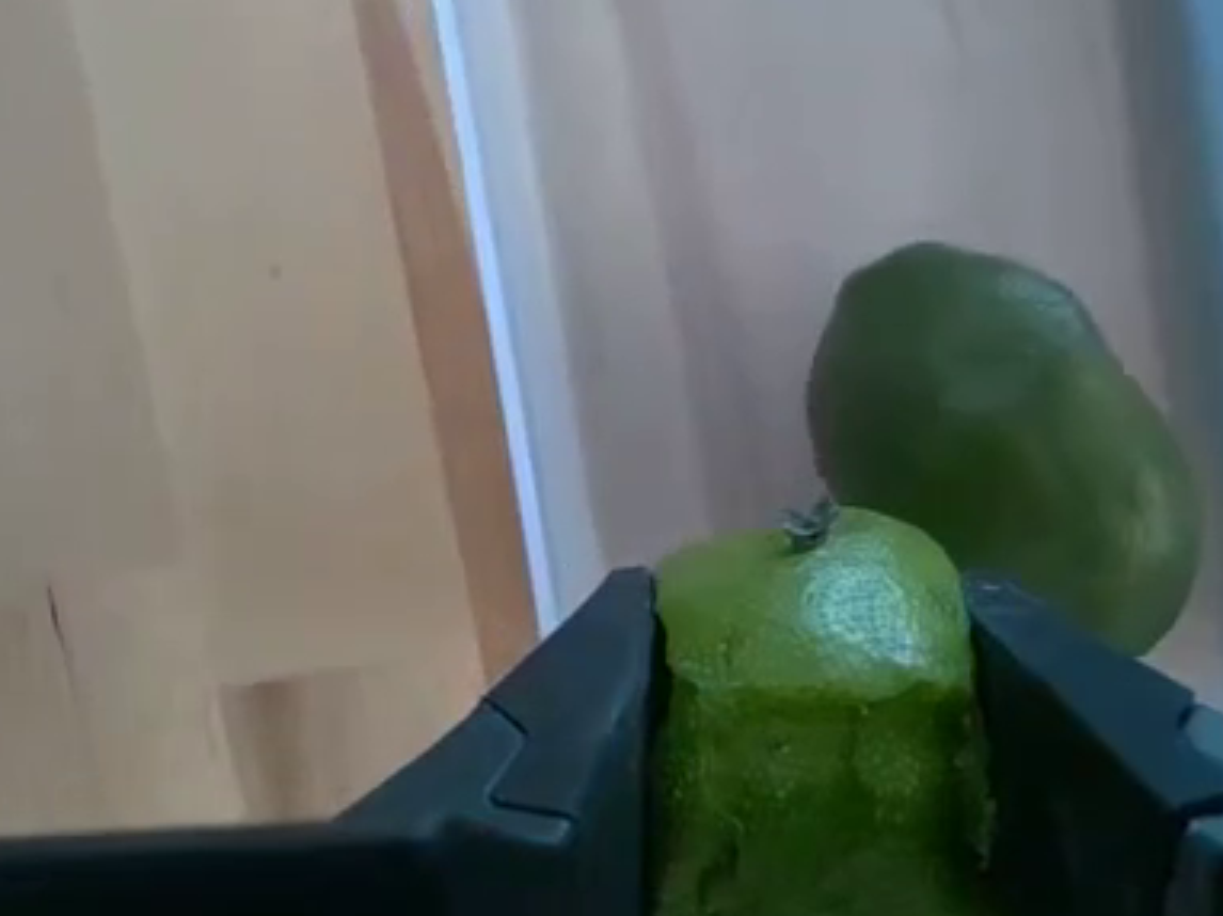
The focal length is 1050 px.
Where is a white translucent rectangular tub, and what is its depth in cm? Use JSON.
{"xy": [1102, 68], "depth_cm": 18.9}
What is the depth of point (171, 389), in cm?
17.0
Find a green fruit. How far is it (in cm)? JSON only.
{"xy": [987, 427], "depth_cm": 14.2}
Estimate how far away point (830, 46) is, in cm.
18.3
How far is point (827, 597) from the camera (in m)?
0.091
